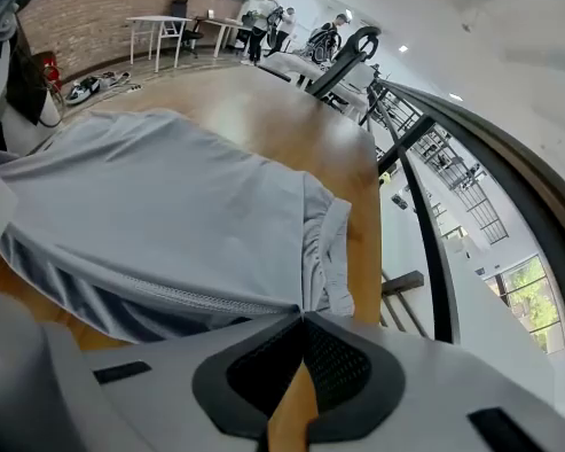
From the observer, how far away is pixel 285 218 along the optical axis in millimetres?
214

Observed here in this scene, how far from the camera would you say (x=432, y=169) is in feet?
13.329

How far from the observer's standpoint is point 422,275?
1.572m

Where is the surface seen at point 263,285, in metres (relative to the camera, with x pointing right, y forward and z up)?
(-0.018, 0.154, -0.054)

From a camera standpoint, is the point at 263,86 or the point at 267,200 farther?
the point at 263,86

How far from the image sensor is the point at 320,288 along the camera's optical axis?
17.6cm

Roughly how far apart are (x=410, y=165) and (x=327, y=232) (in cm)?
44.3

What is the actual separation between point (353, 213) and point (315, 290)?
0.173m

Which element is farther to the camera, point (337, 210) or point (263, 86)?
point (263, 86)

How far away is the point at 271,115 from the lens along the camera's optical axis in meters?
0.378

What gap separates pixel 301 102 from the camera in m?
0.505

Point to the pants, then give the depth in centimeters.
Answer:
(173, 227), 16.6 centimeters

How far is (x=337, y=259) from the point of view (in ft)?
0.701

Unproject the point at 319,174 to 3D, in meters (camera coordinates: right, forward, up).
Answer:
(0.068, 0.313, 0.097)

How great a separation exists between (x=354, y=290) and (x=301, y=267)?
8.6 centimetres

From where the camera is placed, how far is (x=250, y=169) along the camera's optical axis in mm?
247

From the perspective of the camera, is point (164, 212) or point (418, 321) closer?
point (164, 212)

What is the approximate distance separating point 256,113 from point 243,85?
18.1 centimetres
